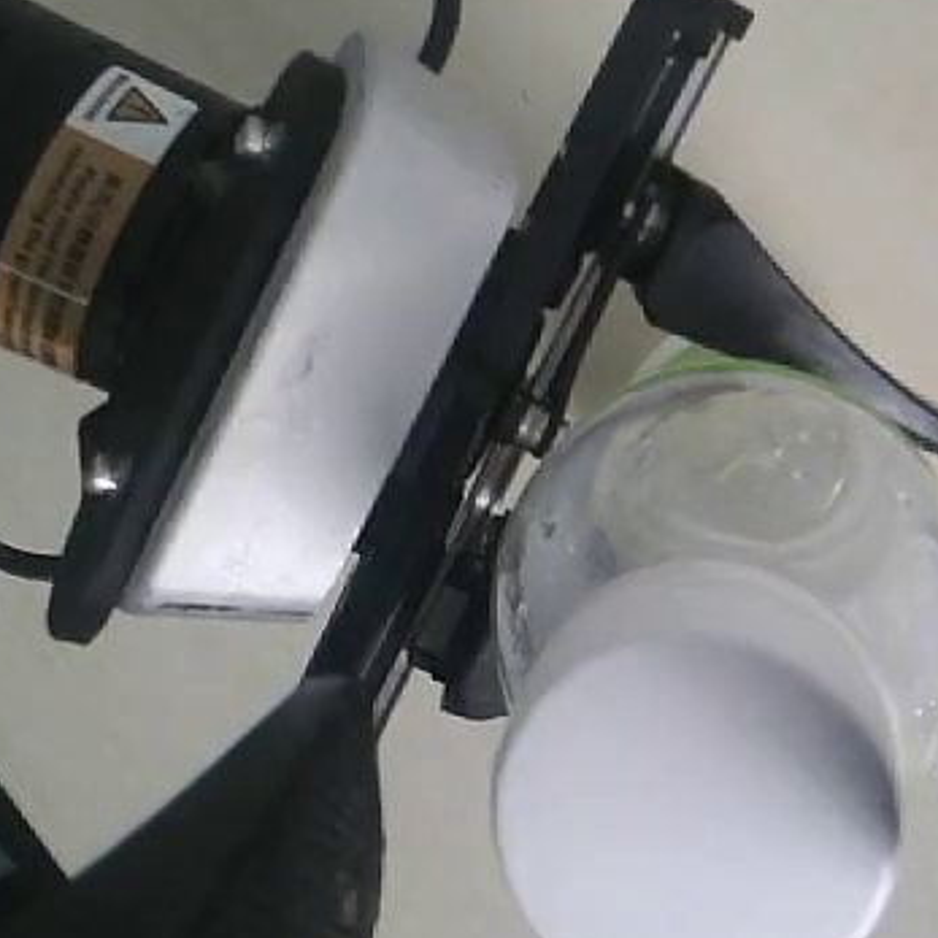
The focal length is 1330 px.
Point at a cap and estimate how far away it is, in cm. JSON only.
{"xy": [693, 825], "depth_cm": 12.5}
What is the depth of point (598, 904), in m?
0.127
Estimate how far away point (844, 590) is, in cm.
15.8
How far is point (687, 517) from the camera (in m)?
0.165
